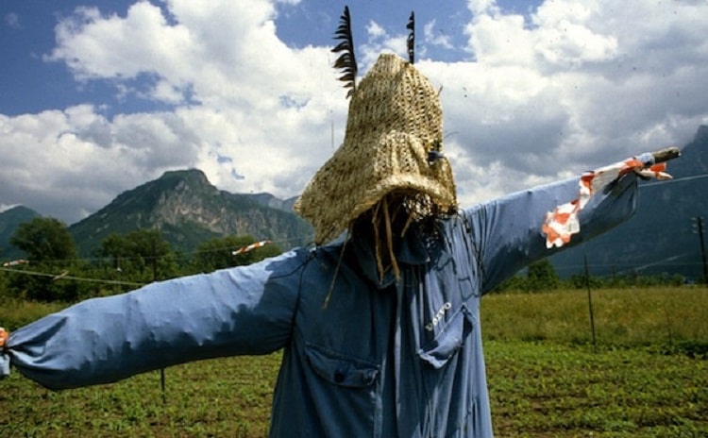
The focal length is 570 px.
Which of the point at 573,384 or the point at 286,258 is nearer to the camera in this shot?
the point at 286,258

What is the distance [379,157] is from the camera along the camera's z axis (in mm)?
1388

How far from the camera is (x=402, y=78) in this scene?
5.01ft

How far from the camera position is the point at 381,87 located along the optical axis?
1.53 metres

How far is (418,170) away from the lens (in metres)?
1.42

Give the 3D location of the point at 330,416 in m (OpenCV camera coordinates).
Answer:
(-0.06, 0.49, 1.40)

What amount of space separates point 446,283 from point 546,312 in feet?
47.9

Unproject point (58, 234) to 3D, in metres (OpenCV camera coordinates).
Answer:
(-26.07, 1.37, 49.91)

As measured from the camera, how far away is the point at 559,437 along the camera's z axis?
5.36 metres

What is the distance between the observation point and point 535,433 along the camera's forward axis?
554cm

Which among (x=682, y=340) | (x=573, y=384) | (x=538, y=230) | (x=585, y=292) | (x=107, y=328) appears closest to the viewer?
(x=107, y=328)

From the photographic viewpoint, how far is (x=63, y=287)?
28125 millimetres

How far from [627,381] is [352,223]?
746 centimetres

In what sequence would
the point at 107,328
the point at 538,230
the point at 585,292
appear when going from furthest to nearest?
the point at 585,292, the point at 538,230, the point at 107,328

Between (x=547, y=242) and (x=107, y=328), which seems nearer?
(x=107, y=328)

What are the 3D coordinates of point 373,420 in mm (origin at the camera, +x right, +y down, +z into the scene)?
(48, 495, 1391)

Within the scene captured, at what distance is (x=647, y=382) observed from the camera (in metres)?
7.44

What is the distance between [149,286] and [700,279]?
1314 inches

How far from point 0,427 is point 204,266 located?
31.8 meters

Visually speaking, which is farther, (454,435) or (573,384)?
(573,384)

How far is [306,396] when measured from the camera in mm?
1449

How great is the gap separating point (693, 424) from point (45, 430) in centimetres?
675

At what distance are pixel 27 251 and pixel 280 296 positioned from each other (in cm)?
5353
